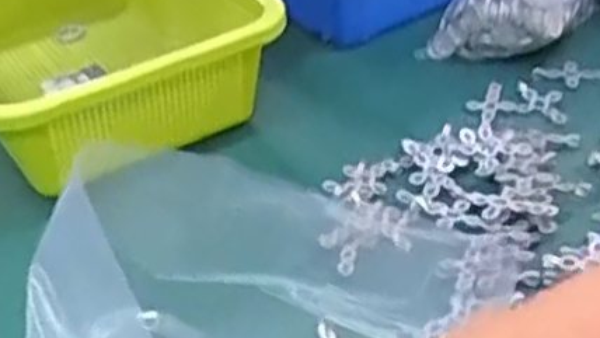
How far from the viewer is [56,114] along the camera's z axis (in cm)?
51.4

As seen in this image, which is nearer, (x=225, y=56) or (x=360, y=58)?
(x=225, y=56)

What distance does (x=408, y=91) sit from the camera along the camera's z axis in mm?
616

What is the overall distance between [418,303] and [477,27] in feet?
0.754

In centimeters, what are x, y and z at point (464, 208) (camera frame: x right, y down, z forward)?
(8.5, 2.0, 50.5)

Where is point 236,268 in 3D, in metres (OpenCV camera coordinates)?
(-0.024, 0.037, 0.365)

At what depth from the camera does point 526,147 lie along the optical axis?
542 mm

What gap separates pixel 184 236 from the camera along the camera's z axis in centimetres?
35.5

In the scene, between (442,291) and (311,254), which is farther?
(442,291)

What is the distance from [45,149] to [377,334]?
234mm

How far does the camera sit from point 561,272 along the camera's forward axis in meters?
0.462

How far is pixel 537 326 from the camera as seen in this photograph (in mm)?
228

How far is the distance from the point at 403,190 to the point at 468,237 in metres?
0.053

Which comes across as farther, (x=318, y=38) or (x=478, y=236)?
(x=318, y=38)

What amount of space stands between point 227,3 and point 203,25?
0.035m

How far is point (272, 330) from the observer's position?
15.44 inches

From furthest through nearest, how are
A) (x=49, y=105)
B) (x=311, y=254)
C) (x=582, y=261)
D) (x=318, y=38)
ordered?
(x=318, y=38)
(x=49, y=105)
(x=582, y=261)
(x=311, y=254)

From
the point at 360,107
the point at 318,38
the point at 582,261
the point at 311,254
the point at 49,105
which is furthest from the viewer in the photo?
the point at 318,38

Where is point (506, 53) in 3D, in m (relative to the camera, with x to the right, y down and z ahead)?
(0.134, -0.074, 0.627)

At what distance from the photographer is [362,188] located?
0.529 meters

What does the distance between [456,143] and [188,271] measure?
8.80 inches

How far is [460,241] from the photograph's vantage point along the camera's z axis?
19.03 inches

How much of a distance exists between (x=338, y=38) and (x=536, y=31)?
0.137m
